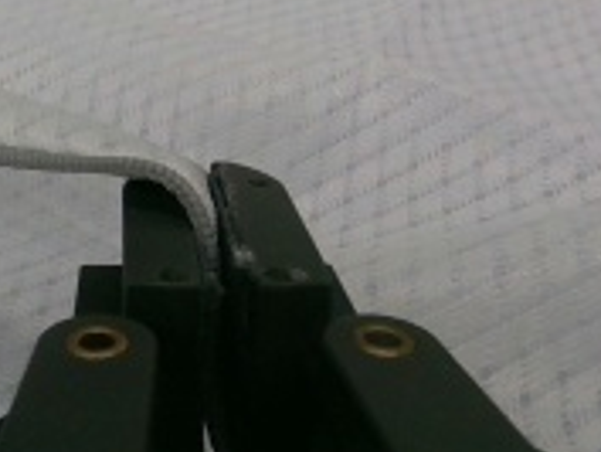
1. Give me the depth of the spot at pixel (466, 307).
It's 136 millimeters away.
2. Depth estimate for the spot at pixel (327, 436), please.
That's 76 millimeters.
3. How much distance separates the camera from the spot at pixel (341, 168)?
About 159 millimeters.
